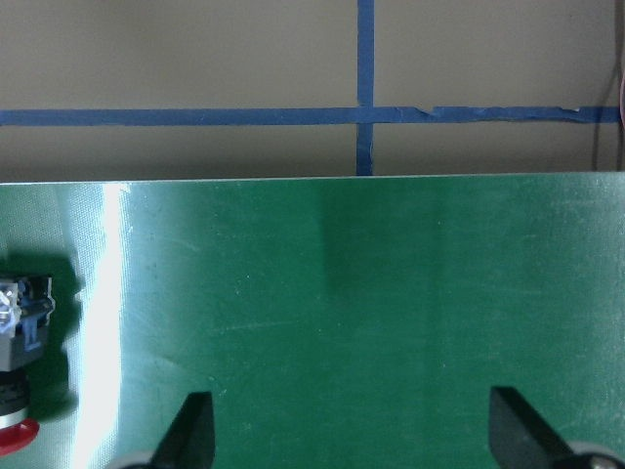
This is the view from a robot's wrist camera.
Input: For the red button, what's the left/right correction for the gripper in centimetres?
Output: left by 15.4
Input: Given the gripper's current pointing direction, how far ahead of the fingertips is the red button in centimetres? Leave out the unit.
Output: 5.0
Input: Using the camera on my hand, how far up or down is the red button from where I point in centimetres?
Output: down by 4.5
